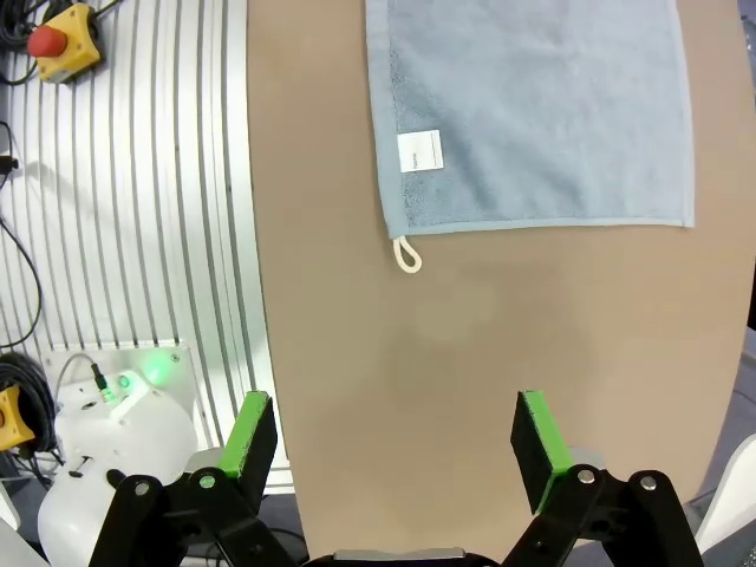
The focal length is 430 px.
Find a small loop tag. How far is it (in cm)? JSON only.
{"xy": [403, 247], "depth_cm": 35.3}
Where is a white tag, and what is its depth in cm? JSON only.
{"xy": [421, 154], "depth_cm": 33.5}
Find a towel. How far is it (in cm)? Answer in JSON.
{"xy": [526, 112], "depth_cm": 33.6}
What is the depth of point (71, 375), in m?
0.461
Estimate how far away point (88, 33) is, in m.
0.347
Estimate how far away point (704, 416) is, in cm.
45.2
